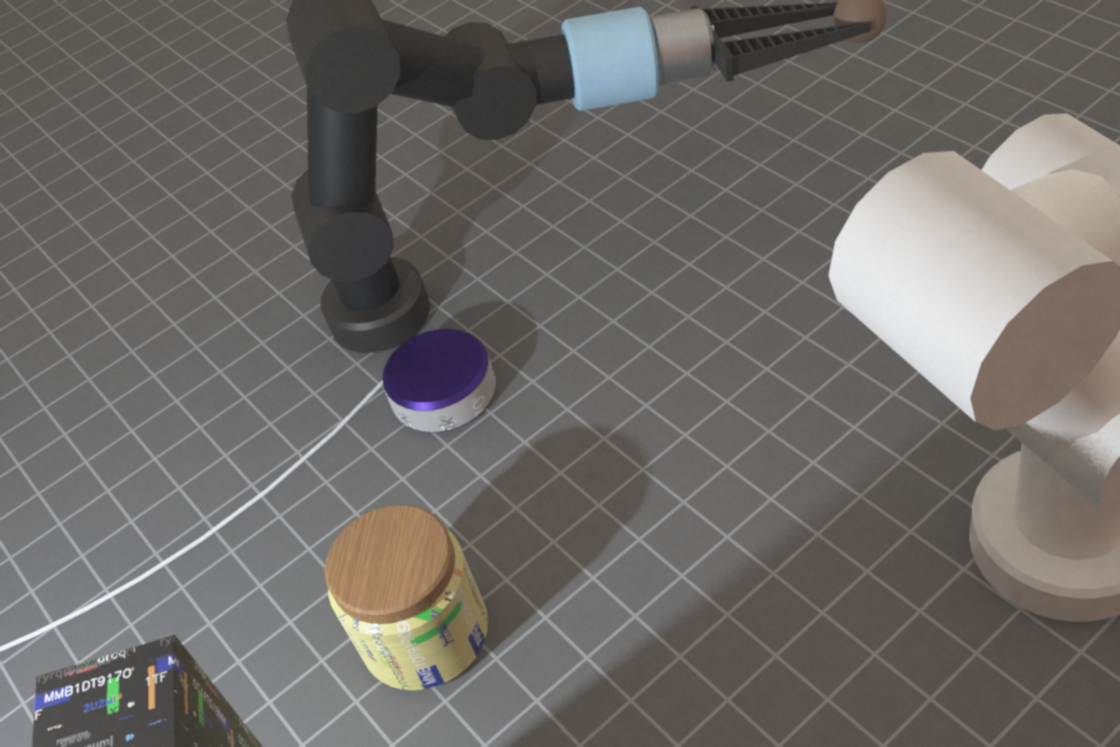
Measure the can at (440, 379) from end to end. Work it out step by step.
True size ≈ 8.3 cm
Endpoints: (387, 397), (490, 363)
Size in the image = √((490 - 387)² + (397 - 363)²) = 108 px
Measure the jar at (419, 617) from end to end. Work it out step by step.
True size ≈ 12.0 cm
Endpoints: (362, 516), (453, 676)
Size in the image = √((453 - 362)² + (676 - 516)²) = 184 px
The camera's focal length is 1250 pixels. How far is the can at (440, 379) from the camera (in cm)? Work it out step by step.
Distance from the camera = focal length × true size / size in the image = 1250 × 8.3 / 108 = 96.1 cm
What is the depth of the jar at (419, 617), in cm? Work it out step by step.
Distance from the camera = focal length × true size / size in the image = 1250 × 12.0 / 184 = 81.5 cm
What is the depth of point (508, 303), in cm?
105.2
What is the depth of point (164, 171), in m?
1.273
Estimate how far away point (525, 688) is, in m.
0.810
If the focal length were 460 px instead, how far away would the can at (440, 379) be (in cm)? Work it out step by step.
Distance from the camera = focal length × true size / size in the image = 460 × 8.3 / 108 = 35.4 cm
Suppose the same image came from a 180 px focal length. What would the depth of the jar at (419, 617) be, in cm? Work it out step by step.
Distance from the camera = focal length × true size / size in the image = 180 × 12.0 / 184 = 11.7 cm
